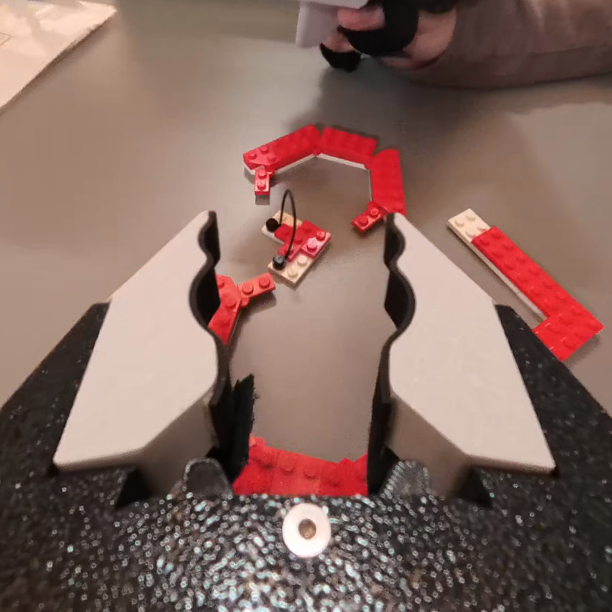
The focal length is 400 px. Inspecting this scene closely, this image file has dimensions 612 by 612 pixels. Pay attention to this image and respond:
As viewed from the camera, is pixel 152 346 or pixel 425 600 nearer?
pixel 425 600

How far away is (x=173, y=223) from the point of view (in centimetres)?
20.2

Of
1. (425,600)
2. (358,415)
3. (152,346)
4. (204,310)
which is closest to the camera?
(425,600)

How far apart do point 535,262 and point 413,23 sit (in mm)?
134

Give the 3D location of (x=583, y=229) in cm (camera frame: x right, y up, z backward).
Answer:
(14.8, 4.3, -20.9)

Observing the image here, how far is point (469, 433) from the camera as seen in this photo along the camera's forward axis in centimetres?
6.8

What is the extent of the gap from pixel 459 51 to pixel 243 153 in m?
0.153

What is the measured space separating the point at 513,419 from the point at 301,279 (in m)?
0.130

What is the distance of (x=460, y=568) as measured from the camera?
0.051 m

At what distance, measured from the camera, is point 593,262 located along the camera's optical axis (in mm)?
200

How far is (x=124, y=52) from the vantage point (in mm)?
269

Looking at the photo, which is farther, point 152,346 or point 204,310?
point 204,310

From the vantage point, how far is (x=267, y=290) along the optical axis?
7.10 inches

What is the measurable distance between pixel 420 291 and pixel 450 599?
2.37 inches

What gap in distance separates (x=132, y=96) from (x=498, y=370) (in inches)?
10.78

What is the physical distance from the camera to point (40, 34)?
0.890ft

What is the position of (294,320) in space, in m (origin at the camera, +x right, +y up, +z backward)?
(-0.005, -0.005, -0.181)

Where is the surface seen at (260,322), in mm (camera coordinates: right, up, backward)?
(-20, -6, -180)

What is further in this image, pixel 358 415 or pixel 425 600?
pixel 358 415

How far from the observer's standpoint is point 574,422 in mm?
70

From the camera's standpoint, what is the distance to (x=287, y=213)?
0.681 feet

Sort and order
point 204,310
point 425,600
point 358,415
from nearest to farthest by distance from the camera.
point 425,600, point 204,310, point 358,415

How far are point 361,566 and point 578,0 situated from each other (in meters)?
0.339
